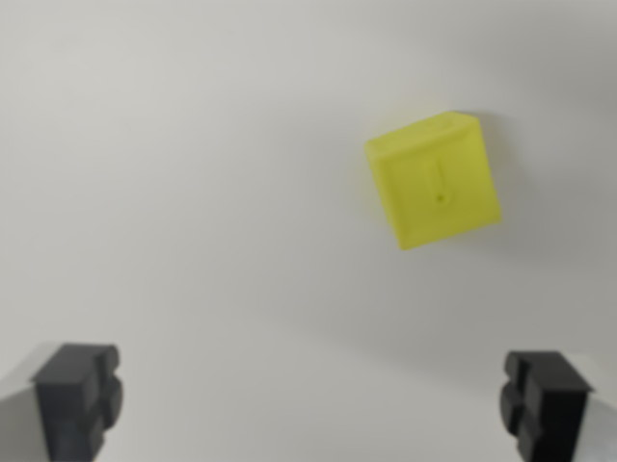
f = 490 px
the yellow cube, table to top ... 0.052 m
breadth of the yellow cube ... 0.056 m
